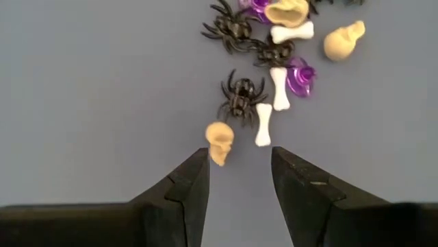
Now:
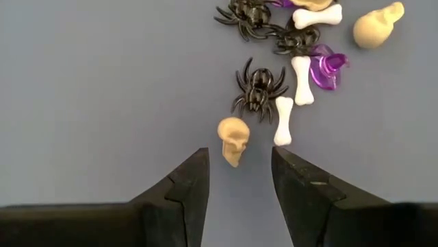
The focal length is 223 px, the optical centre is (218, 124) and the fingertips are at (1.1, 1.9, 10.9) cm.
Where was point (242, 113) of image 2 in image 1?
[227, 118]
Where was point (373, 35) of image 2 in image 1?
[339, 49]
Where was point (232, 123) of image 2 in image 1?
[218, 127]
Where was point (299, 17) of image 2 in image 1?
[276, 33]
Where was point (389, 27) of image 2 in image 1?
[352, 44]
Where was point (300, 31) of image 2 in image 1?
[277, 45]
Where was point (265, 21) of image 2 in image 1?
[246, 36]
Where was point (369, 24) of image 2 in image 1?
[336, 40]
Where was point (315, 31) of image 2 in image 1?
[291, 45]
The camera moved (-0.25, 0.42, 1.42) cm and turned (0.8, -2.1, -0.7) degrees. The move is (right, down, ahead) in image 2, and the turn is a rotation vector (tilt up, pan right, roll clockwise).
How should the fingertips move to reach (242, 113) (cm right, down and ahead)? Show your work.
Same point in image 1: (227, 118)
Lens distortion: small
Without the rotation = (227, 118) rotated by (-0.8, 2.1, 0.7) degrees = (235, 121)
Disparity in y = 121 - 113 = 8 px, too small to triangulate
Depth ≈ 11.7 cm
Right of the camera = (x - centre x) × depth / focal length = (242 - 218) × 11.7 / 223 = 1.3 cm
Down from the camera = (y - centre y) × depth / focal length = (113 - 124) × 11.7 / 223 = -0.6 cm
Offset = (right, down, depth) - fingertips = (1.3, -0.6, 11.7) - (1.1, 1.9, 10.9) = (0.2, -2.5, 0.8) cm
Between the fingers? no
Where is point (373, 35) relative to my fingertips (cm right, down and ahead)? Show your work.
Same point in image 1: (339, 49)
Lens distortion: small
Without the rotation = (339, 49) rotated by (-0.8, 2.1, 0.7) degrees = (350, 52)
Disparity in x = 350 - 373 = -23 px
Pixels from centre = 350 - 218 = 132 px
Depth = (focal length × move right - pixels from centre × move ahead) / disparity = (223 × (-0.25) - 132 × 1.42) / (-23) = (-55.75 - 187.44) / (-23) = -243.19 / (-23) = 10.6 cm
Right of the camera = (x - centre x) × depth / focal length = (373 - 218) × 10.6 / 223 = 7.4 cm
Down from the camera = (y - centre y) × depth / focal length = (35 - 124) × 10.6 / 223 = -4.2 cm
Offset = (right, down, depth) - fingertips = (7.4, -4.2, 10.6) - (1.1, 1.9, 10.9) = (6.3, -6.1, -0.3) cm
Between the fingers? no
